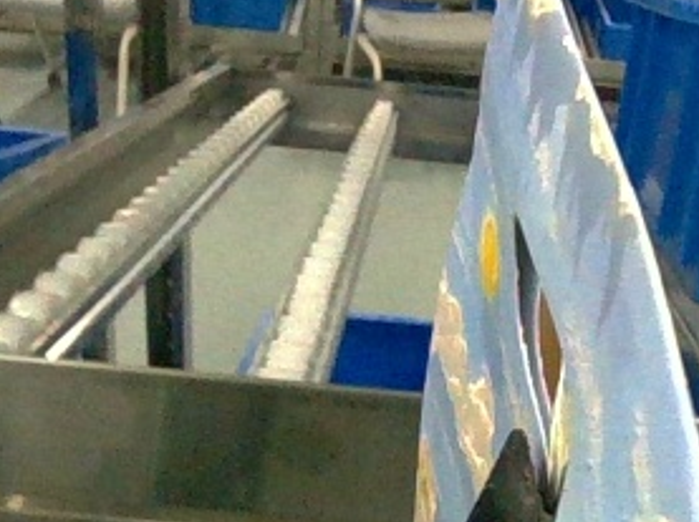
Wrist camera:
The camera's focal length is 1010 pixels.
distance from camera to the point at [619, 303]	77 millimeters
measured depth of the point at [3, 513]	503 millimeters
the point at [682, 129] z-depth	642 millimeters
